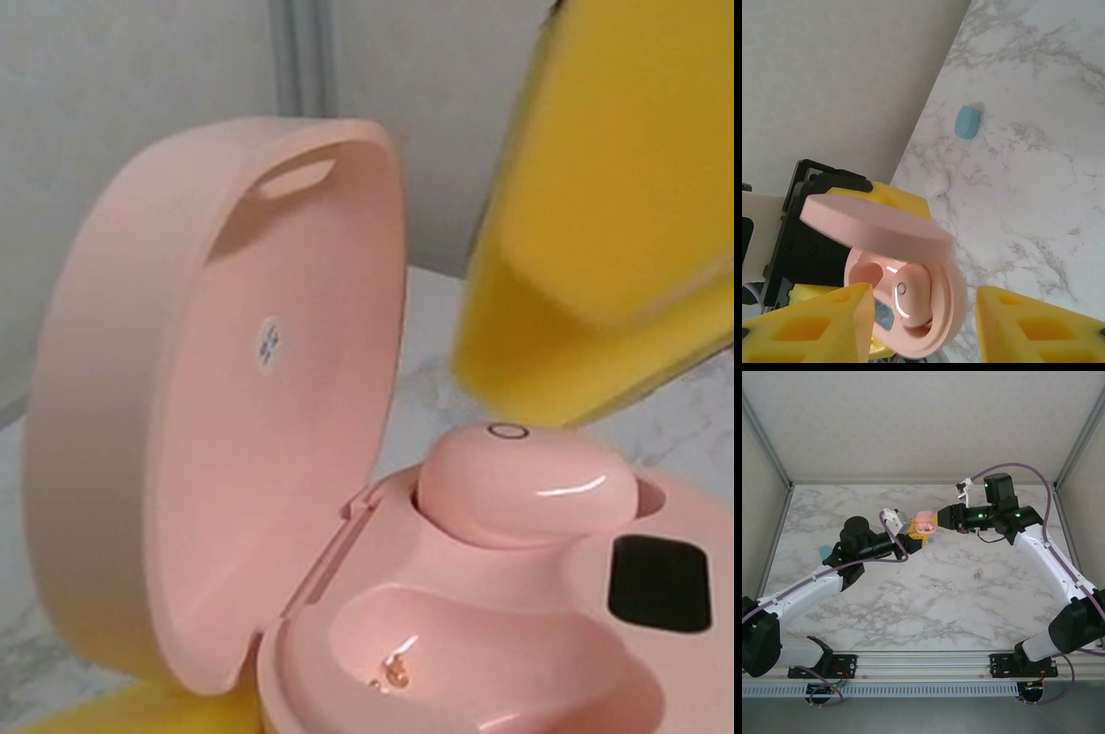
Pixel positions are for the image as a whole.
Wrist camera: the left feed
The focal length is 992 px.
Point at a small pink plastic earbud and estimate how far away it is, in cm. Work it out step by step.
Pixel: (520, 480)
Endpoints: (417, 487), (637, 487)
Span in pixels = 637 - 417 = 220 px
Physical span ~ 2.1 cm
Distance from the camera = focal length * physical span / span in pixels = 992 * 2.1 / 220 = 9.5 cm
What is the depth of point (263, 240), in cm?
8.6
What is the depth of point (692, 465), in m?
0.583
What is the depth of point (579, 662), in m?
0.077
